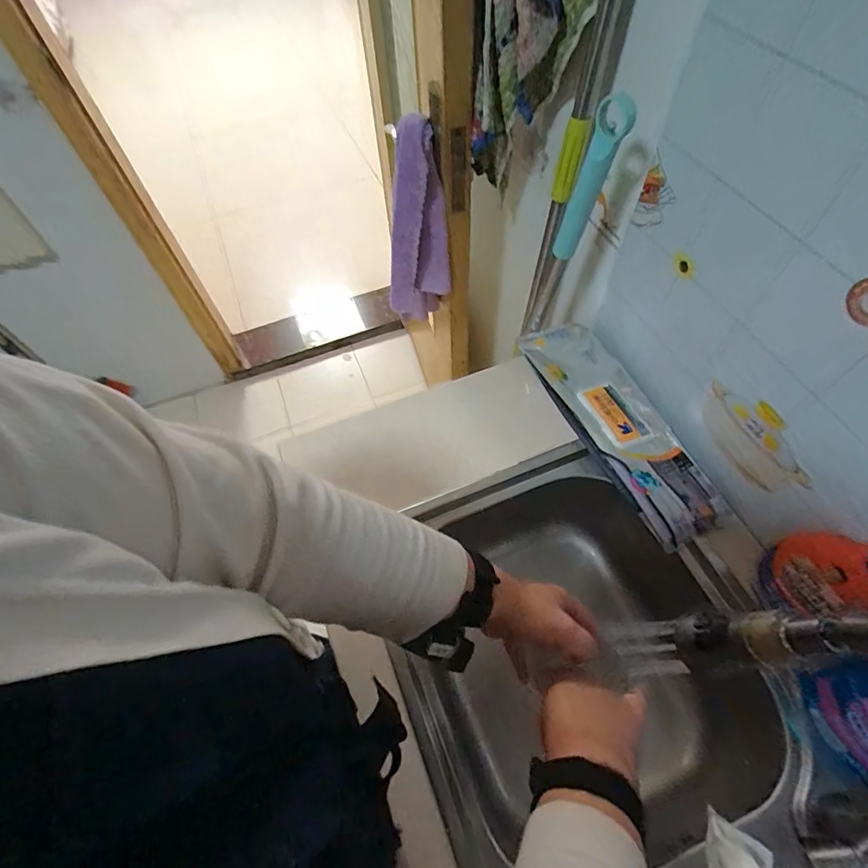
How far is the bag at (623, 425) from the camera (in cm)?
63.6
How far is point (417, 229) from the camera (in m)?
0.739
